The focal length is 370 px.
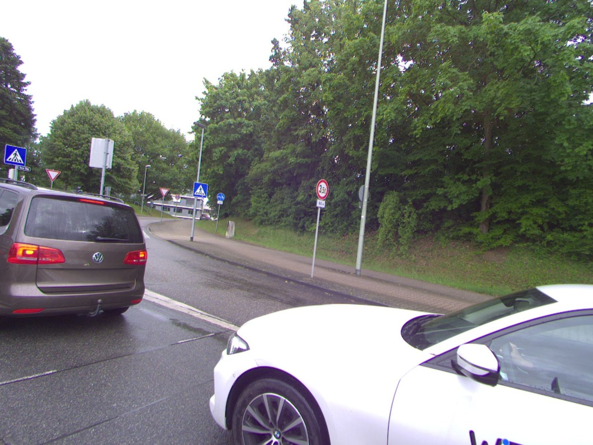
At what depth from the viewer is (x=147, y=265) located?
16.6 ft

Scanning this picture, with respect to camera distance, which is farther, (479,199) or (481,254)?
(479,199)

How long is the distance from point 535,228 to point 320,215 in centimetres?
1163

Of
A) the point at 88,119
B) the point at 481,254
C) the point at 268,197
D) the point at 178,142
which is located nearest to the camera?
the point at 481,254

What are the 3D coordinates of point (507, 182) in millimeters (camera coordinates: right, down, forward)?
(8675, -1566, 14988)

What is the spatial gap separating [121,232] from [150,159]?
7358 centimetres

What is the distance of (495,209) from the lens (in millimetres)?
15233

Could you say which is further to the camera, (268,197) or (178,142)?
(178,142)

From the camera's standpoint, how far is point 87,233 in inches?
198

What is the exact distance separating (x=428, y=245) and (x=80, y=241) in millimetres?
15848

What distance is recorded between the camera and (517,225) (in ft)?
51.6

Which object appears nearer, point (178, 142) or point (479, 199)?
point (479, 199)

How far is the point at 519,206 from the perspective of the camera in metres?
14.6

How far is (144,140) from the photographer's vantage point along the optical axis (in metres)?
70.9

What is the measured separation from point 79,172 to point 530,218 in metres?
53.7

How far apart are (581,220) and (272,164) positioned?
720 inches

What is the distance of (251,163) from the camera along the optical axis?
33649 mm

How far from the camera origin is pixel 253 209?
93.9 feet

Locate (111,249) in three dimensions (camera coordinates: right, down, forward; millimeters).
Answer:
(-2213, 308, 4400)

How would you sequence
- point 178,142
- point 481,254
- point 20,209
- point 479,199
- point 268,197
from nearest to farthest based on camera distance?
1. point 20,209
2. point 481,254
3. point 479,199
4. point 268,197
5. point 178,142

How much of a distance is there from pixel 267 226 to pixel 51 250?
23.7m

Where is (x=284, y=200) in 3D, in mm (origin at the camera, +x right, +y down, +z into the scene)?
(-875, -1491, 25771)

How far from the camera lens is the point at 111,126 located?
179ft
